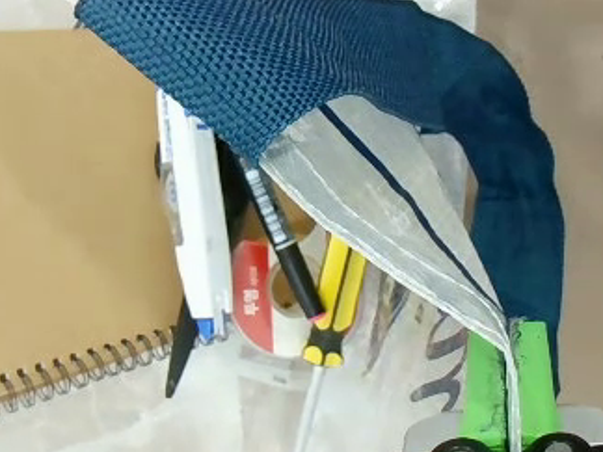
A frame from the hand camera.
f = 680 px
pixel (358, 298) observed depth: 226 millimeters.
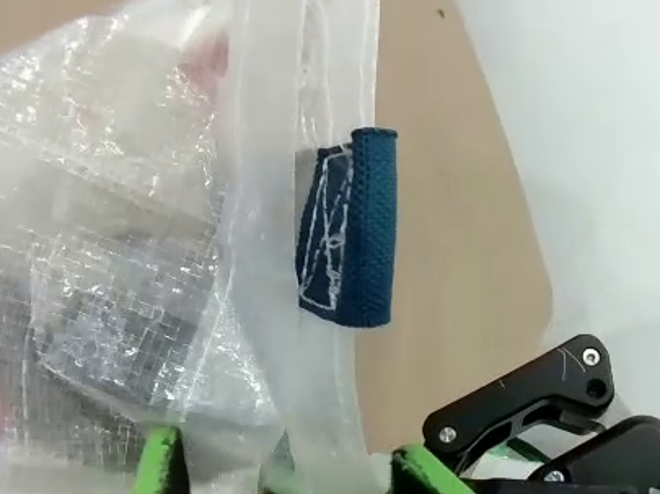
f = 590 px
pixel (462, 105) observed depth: 672 millimeters.
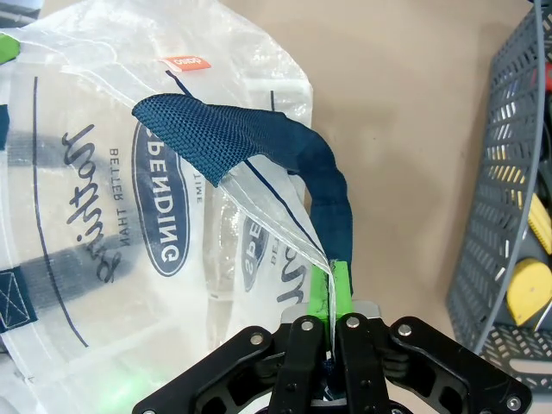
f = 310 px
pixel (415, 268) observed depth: 226 millimeters.
